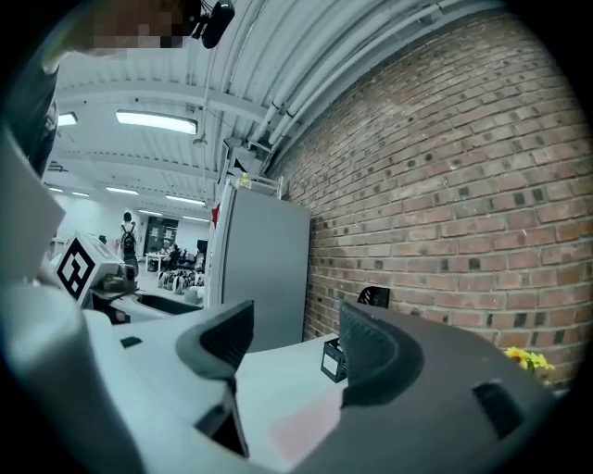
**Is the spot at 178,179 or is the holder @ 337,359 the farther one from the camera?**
the spot at 178,179

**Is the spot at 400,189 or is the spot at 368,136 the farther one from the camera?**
the spot at 368,136

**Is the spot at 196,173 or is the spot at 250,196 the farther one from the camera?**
the spot at 196,173

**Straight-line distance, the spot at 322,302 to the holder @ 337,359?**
around 0.456 m

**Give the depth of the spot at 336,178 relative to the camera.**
around 0.838 m

